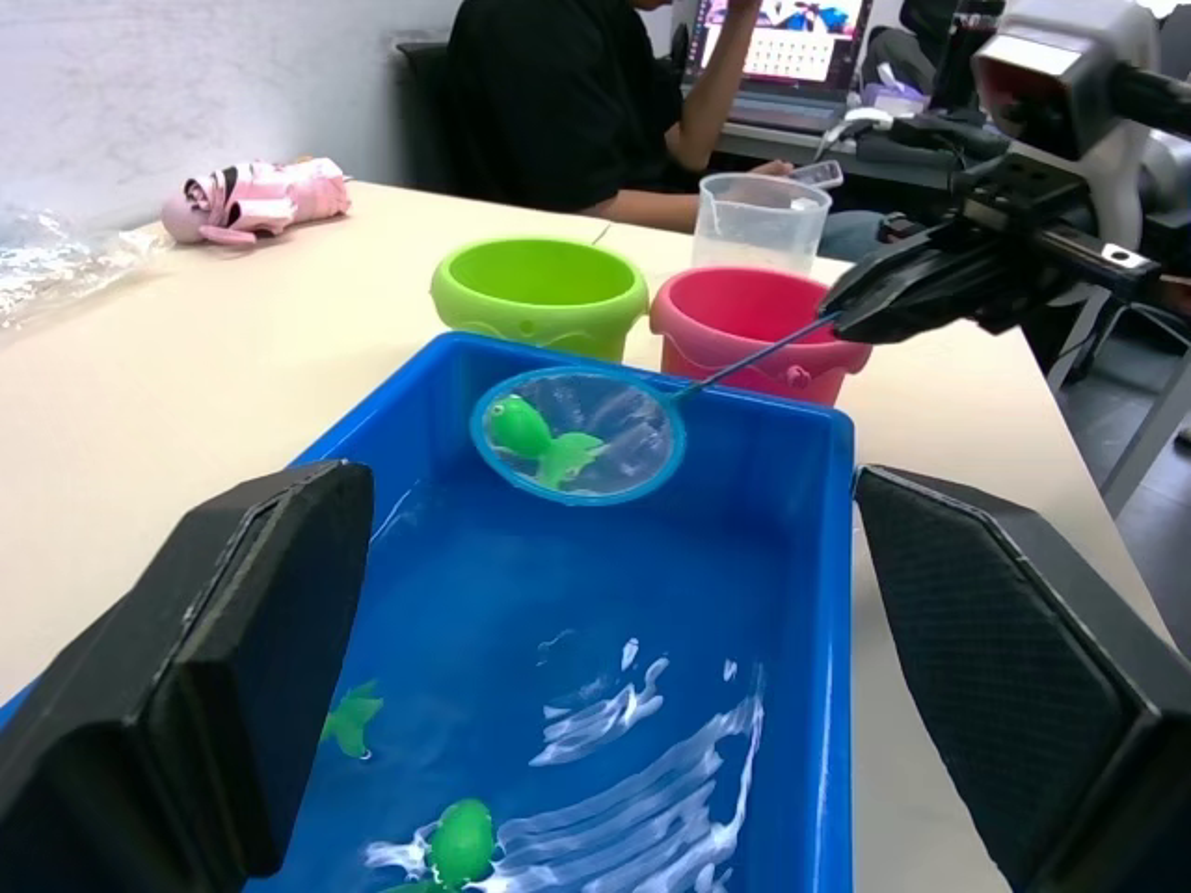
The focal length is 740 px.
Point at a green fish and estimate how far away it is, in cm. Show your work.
Pixel: (345, 724)
Edge pixels: (343, 753), (360, 686)
Apparent size = sqrt((360 - 343)^2 + (753 - 686)^2) = 69 px
Actual size ≈ 2.5 cm
Distance = focal length * actual size / apparent size = 740 * 2.5 / 69 = 26.8 cm
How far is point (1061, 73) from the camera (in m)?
0.223
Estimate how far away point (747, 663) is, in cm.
28.8
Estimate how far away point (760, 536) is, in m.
0.349
